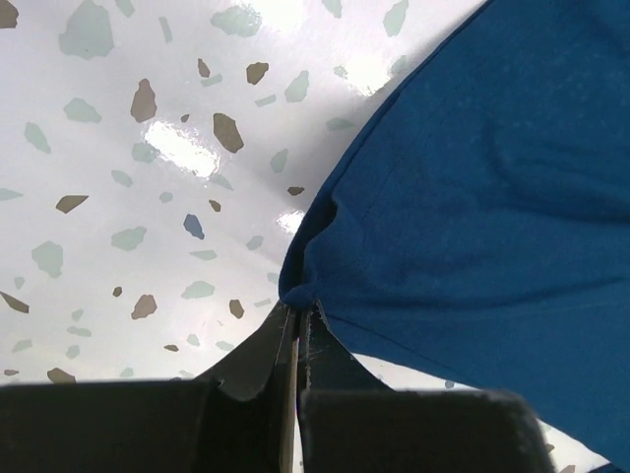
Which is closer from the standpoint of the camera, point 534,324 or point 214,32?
point 214,32

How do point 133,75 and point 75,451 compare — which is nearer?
point 75,451

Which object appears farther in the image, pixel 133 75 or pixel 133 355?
pixel 133 355

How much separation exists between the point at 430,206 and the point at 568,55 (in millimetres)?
104

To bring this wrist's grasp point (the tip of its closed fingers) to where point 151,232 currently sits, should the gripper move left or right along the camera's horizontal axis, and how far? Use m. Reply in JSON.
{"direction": "left", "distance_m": 0.088}

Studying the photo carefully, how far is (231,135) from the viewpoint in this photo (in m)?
0.20

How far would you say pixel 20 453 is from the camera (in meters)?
0.03

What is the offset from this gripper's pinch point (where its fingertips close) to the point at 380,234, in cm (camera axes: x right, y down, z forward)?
(4.3, -2.8, 7.8)

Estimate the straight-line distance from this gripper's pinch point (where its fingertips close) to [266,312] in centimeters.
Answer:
10.0

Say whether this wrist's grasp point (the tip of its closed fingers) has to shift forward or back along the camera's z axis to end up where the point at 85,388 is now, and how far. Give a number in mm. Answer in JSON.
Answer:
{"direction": "back", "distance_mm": 115}

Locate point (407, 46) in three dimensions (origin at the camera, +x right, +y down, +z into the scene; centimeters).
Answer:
(4.3, -9.6, 19.0)

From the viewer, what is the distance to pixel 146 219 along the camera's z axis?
21.3 centimetres

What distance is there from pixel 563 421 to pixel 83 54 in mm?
397

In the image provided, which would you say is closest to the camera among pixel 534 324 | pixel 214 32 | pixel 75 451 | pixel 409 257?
pixel 75 451

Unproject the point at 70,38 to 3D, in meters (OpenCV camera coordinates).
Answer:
(-0.117, -0.094, 0.177)

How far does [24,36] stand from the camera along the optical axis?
17.5cm

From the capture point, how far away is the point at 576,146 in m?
0.21

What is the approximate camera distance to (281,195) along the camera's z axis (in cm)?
21.4

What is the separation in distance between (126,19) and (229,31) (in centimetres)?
4.7

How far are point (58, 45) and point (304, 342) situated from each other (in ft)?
0.61

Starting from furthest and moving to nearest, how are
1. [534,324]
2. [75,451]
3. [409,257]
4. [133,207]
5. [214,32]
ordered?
1. [534,324]
2. [409,257]
3. [133,207]
4. [214,32]
5. [75,451]

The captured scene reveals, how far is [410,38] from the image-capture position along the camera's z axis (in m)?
0.19

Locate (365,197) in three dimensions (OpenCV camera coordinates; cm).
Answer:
(2.5, -2.4, 21.9)

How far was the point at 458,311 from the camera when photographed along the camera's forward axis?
0.25 metres

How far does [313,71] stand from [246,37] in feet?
0.12

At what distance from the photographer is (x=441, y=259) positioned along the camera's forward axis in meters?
0.23

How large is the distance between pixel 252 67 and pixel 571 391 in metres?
0.32
